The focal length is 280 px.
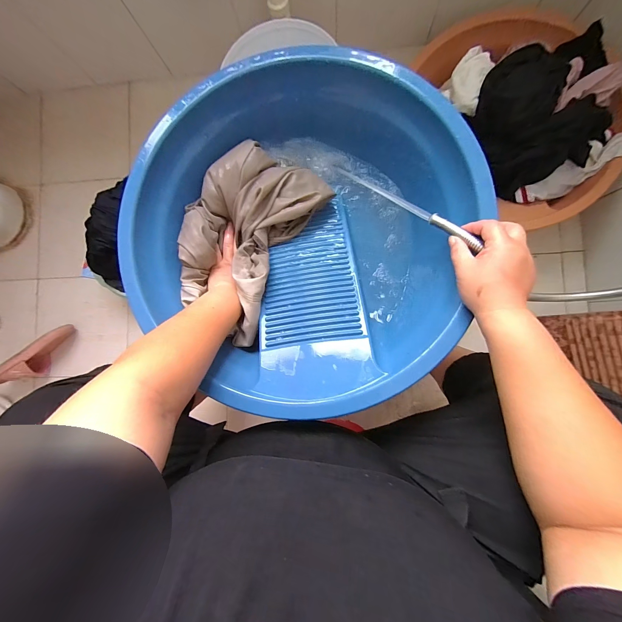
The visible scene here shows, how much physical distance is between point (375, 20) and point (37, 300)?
1257mm

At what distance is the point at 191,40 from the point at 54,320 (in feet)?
2.974

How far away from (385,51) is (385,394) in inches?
37.09

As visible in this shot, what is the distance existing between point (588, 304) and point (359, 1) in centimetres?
95.4

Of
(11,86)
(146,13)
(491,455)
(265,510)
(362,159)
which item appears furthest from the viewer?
(11,86)

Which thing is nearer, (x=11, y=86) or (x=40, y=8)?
(x=40, y=8)

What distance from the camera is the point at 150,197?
0.407m

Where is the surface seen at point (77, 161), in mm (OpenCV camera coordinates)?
(-784, -504, 934)

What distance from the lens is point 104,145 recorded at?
93.2cm

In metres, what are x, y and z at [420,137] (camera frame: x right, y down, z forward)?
(0.154, -0.243, 0.390)

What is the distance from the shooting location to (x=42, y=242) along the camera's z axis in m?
0.880

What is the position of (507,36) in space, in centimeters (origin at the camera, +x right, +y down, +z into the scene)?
(42.9, -59.9, 60.6)

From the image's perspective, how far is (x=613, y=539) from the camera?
209mm

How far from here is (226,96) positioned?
40.7cm

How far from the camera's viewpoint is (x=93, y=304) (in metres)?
0.831

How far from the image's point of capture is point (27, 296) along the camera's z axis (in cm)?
85.8

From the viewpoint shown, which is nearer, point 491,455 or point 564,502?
point 564,502

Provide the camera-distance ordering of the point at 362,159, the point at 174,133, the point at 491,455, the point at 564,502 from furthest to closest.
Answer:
the point at 362,159, the point at 174,133, the point at 491,455, the point at 564,502

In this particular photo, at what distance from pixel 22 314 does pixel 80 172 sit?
49.8 cm

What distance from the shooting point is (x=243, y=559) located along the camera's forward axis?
167 mm

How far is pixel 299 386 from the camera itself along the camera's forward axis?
14.10 inches

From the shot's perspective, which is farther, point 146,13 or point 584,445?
point 146,13

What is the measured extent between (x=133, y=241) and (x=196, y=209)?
0.336 ft
